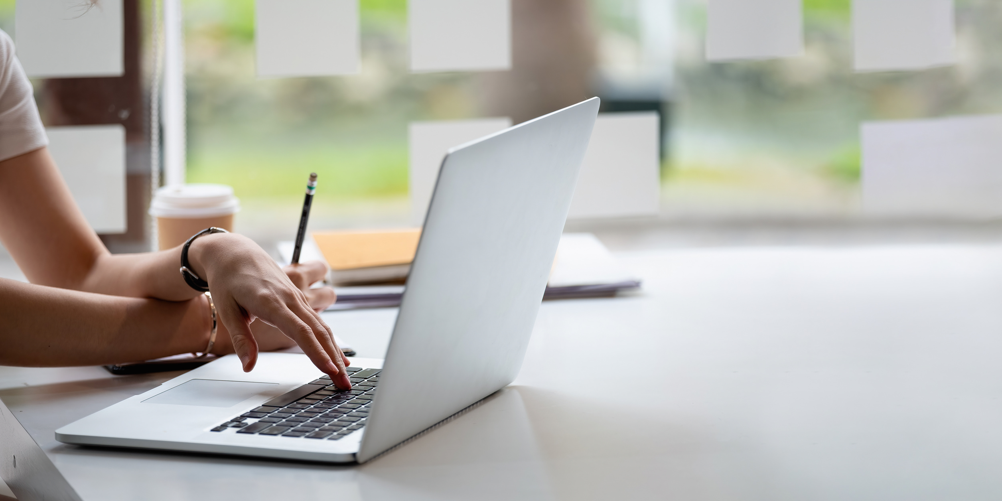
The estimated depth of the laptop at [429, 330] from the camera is 0.8 meters.
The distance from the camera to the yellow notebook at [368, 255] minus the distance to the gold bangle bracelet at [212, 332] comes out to 0.3 meters.
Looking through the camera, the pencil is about 1.2 meters away.
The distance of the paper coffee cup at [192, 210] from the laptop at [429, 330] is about 0.6 meters.
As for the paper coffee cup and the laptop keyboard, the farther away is the paper coffee cup.
